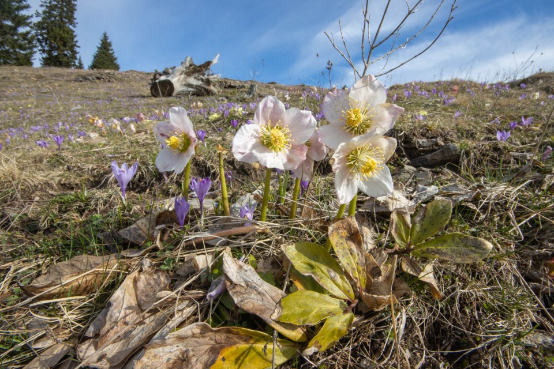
the green hellebore leaf at <454, 248> width: 0.025m
deeper object, the open white blossom at <357, 112> vs the green flower stem at <223, 187>: the green flower stem
the white hellebore flower at <274, 136> width estimate: 0.079m
the yellowing leaf at <74, 277> distance from viewpoint: 0.292m
grip width for the green flower stem at <223, 187>: 0.006m
the green hellebore leaf at <454, 248> distance from lens: 0.268m
